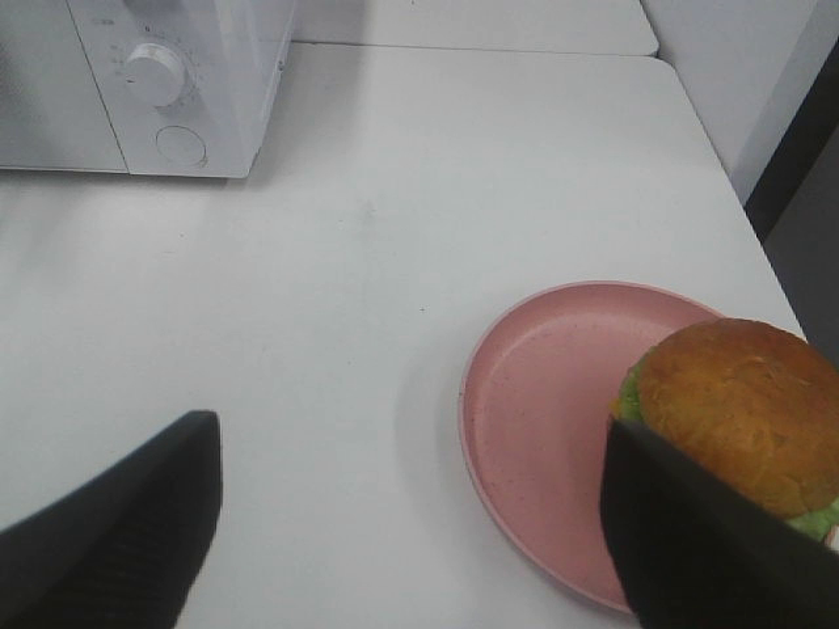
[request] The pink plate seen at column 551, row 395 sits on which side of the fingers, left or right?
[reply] right
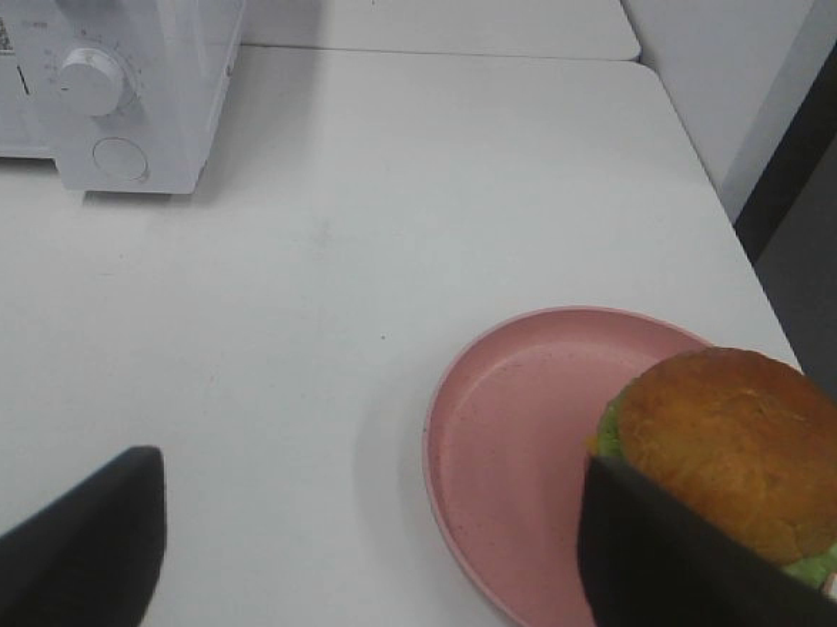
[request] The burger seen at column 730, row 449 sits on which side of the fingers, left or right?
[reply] right
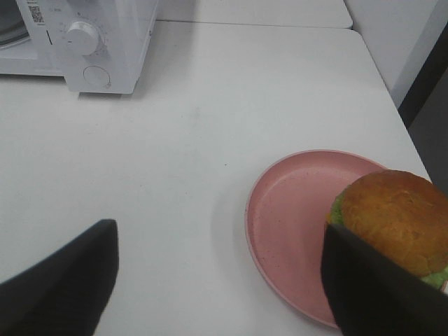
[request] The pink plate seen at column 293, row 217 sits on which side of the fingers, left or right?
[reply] right
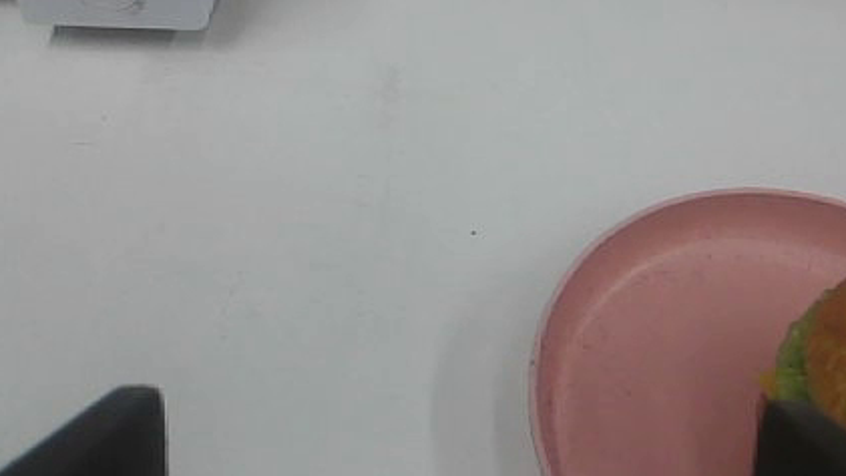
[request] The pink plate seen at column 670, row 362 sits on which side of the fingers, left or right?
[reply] right
